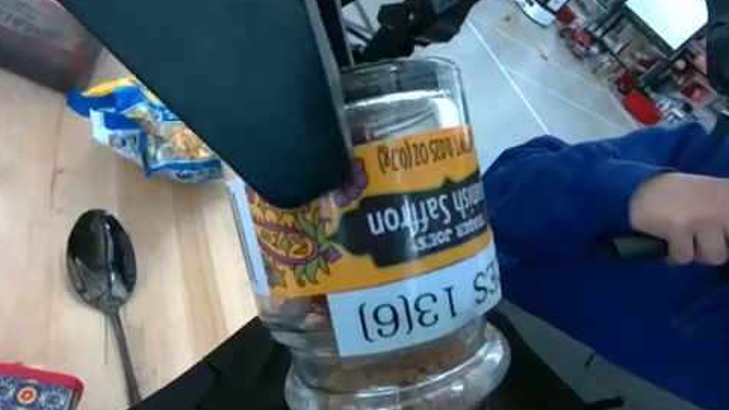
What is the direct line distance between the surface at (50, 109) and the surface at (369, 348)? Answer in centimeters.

42.7cm

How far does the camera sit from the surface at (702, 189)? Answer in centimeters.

41.2cm

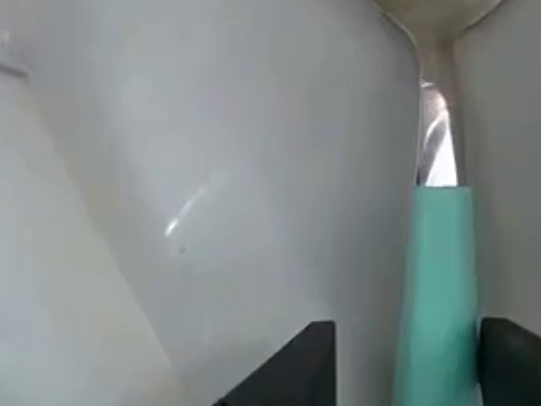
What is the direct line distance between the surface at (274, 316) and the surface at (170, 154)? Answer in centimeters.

3.8cm

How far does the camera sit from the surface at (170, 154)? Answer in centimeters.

12.8cm

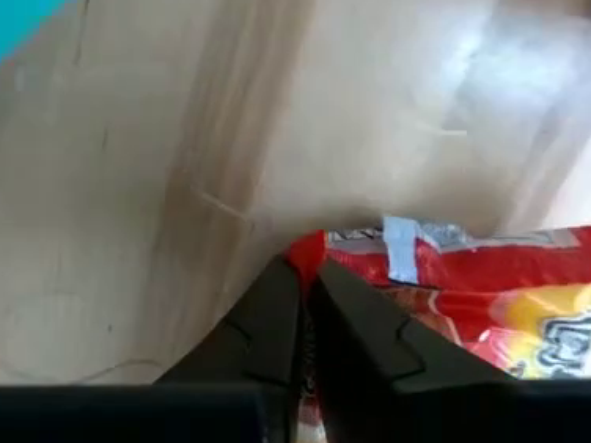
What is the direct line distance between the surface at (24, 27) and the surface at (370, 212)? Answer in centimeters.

8.7cm

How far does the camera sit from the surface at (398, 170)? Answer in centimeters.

12.7cm

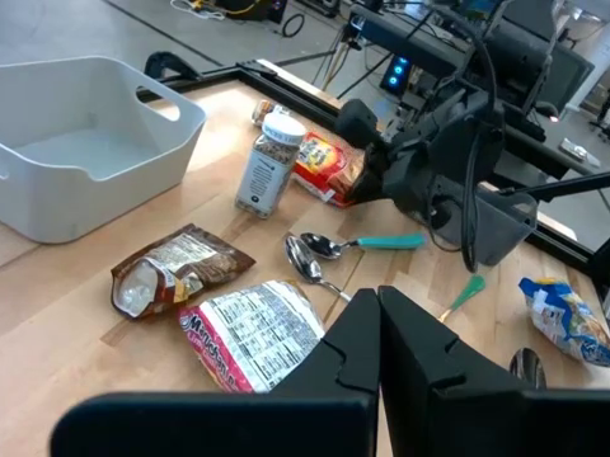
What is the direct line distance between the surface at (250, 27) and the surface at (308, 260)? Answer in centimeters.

452.9cm

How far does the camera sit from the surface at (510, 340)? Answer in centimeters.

45.5cm

